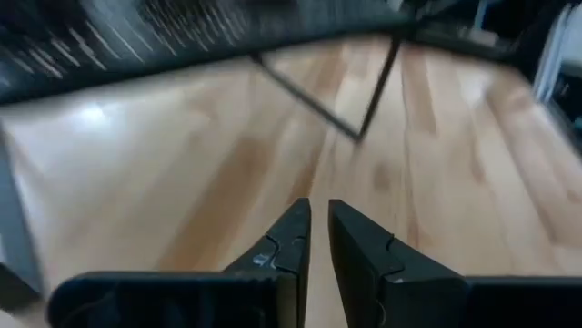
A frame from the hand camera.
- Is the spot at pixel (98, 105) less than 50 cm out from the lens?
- yes
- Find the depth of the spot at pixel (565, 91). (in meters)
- 0.599 m
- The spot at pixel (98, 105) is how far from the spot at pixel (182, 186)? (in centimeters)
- 16.1 cm
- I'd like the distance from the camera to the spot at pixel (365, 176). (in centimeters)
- 30.7 cm
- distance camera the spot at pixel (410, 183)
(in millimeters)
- 309 mm
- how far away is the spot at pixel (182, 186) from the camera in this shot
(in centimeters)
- 26.1 cm
